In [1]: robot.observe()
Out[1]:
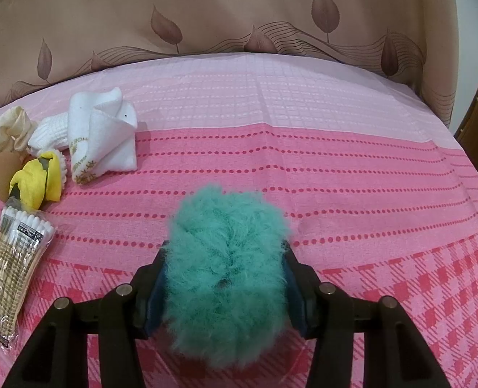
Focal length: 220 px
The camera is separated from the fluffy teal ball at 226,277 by 9.3 cm.
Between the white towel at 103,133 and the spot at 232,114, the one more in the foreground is the white towel at 103,133.
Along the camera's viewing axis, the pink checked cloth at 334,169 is 16.7 cm out.
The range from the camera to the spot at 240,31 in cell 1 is 28.2 cm.
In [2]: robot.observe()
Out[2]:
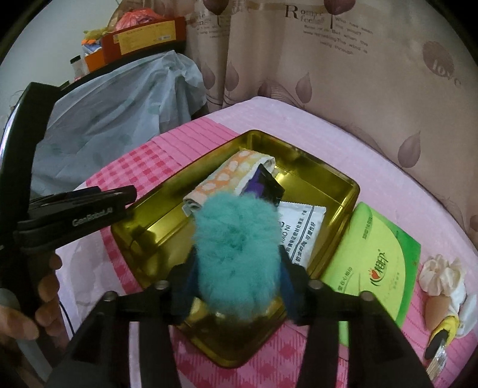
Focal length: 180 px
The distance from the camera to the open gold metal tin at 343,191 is 21.1 cm.
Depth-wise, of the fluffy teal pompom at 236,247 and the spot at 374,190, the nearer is the fluffy teal pompom at 236,247.
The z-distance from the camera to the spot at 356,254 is 12.1 cm.
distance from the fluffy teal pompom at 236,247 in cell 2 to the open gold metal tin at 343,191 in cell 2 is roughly 17.7 cm
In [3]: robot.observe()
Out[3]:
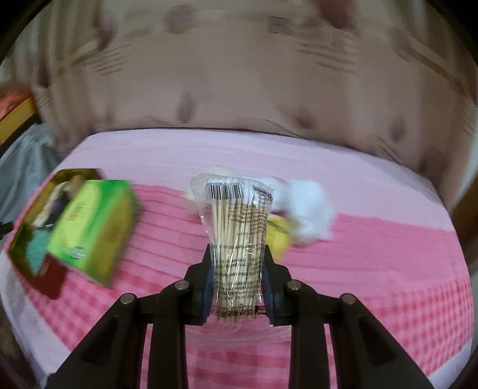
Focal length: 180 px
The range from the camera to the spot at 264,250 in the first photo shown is 10.3 cm.
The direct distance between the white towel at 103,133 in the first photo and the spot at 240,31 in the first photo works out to 28.0 cm.
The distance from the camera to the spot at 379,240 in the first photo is 12.8 cm.
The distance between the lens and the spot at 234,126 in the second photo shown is 36.2 cm.
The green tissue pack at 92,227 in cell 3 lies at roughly 15.3 cm from the camera.
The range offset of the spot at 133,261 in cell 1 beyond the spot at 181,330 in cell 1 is 3.5 cm.
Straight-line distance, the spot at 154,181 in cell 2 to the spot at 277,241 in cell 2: 22.1 cm.
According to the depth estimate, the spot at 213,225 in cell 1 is 10.7 cm from the camera.
